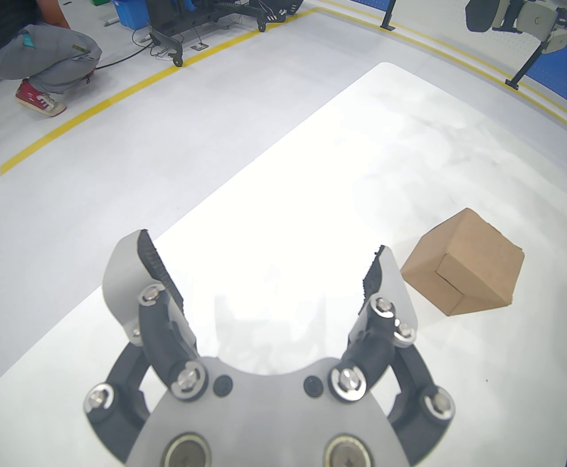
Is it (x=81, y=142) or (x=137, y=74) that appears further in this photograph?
(x=137, y=74)

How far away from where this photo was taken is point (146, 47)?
67.44 inches

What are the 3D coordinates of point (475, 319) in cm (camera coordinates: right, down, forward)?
(26.7, 10.8, 26.0)

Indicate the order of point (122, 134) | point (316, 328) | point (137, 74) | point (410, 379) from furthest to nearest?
1. point (137, 74)
2. point (122, 134)
3. point (316, 328)
4. point (410, 379)

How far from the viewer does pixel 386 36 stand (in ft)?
6.800

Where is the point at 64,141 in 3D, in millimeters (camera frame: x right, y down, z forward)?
(-1254, -578, 1192)

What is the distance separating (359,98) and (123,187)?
1.135 m

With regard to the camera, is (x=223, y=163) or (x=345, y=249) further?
(x=223, y=163)

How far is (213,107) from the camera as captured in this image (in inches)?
54.15

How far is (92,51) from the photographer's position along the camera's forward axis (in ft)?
3.820

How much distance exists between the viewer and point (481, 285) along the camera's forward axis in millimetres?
196

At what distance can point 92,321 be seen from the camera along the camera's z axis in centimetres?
21.5

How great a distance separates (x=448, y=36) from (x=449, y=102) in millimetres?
2701

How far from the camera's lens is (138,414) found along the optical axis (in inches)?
2.60

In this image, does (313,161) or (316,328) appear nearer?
(316,328)

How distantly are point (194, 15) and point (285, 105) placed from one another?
1.267 metres

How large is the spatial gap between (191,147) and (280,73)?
39.43 inches

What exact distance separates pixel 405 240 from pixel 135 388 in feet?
1.110

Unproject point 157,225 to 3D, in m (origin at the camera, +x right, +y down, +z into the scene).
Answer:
(-0.533, -0.055, 0.979)

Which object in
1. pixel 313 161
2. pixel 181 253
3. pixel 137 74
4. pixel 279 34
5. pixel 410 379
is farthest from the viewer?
pixel 279 34

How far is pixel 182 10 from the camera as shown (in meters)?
1.610

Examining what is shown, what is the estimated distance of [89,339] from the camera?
20.7cm
